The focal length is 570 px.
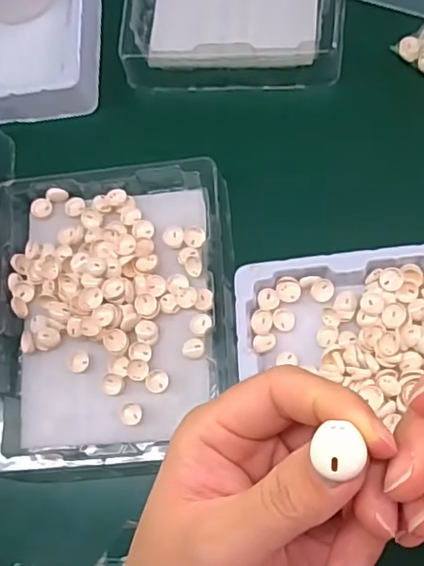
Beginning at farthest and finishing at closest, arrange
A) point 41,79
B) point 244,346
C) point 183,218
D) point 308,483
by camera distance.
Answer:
point 41,79
point 183,218
point 244,346
point 308,483

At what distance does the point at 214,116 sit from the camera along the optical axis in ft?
1.623

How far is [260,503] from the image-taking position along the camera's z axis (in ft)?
0.508

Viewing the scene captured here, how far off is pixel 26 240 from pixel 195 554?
13.47 inches

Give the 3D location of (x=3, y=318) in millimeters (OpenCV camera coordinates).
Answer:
(-150, 28, 426)

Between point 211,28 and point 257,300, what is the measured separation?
0.236 metres

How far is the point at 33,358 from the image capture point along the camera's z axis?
41.7 centimetres

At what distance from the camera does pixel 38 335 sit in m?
0.417

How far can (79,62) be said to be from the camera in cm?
49.3

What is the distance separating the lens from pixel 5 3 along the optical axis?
1.716 feet

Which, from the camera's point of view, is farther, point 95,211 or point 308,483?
point 95,211

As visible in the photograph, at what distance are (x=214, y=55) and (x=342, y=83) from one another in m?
0.103

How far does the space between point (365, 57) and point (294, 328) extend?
23.0 centimetres

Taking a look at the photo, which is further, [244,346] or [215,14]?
[215,14]

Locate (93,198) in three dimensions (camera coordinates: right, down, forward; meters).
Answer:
(-0.087, -0.060, 0.450)

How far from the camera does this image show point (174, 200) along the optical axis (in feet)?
1.450

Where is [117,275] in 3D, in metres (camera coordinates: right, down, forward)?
(-0.065, -0.003, 0.411)

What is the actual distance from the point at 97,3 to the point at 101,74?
0.216ft

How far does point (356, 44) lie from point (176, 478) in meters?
0.405

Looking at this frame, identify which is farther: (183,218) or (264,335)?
(183,218)

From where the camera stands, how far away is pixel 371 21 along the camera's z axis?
0.474 metres

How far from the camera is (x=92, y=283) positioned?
411 millimetres

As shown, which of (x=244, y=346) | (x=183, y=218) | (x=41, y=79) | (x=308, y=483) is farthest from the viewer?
(x=41, y=79)
